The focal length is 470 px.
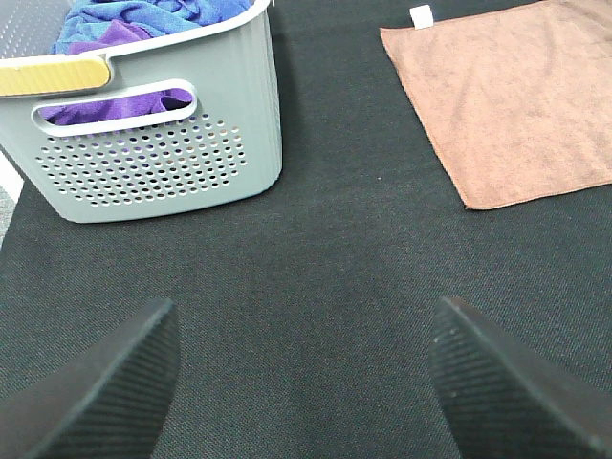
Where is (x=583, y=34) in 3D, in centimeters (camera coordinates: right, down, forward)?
(36.5, -22.7, 62.3)

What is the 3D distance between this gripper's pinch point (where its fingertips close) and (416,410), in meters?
0.256

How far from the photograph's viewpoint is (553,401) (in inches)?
2.91

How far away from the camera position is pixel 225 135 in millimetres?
401

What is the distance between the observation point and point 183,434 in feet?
1.108

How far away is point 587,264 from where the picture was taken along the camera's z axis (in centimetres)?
40.4

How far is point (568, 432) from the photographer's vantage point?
0.213 feet

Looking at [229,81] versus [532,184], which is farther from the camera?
[532,184]

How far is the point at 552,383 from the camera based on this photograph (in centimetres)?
8.0

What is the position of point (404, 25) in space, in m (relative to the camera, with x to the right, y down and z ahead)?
(0.140, -0.258, 0.670)

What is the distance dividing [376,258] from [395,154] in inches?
5.38

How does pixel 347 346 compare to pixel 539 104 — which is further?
pixel 539 104

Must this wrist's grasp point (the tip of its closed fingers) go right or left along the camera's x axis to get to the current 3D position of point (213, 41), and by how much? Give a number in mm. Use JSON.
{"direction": "left", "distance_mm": 64}

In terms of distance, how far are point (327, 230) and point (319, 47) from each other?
315mm

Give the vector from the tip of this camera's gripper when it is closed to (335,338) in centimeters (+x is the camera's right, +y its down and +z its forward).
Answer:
(2.5, 7.1, 25.5)

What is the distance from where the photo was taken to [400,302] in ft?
1.287

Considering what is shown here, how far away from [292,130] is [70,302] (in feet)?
0.937

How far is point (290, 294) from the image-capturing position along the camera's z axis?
0.405 metres

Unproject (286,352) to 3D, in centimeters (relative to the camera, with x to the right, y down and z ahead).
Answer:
(-1.4, 11.3, 37.1)

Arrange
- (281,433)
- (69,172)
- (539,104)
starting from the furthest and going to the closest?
(539,104), (69,172), (281,433)

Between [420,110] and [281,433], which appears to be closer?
[281,433]

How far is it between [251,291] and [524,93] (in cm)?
39.5

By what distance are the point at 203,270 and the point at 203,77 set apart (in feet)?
0.560

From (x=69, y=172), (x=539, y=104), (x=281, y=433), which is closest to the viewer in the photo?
(x=281, y=433)

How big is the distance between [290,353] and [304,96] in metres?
0.329

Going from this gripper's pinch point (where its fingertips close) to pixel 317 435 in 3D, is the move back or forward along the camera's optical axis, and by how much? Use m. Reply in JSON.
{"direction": "forward", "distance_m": 0.210}

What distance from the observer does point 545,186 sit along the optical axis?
1.516ft
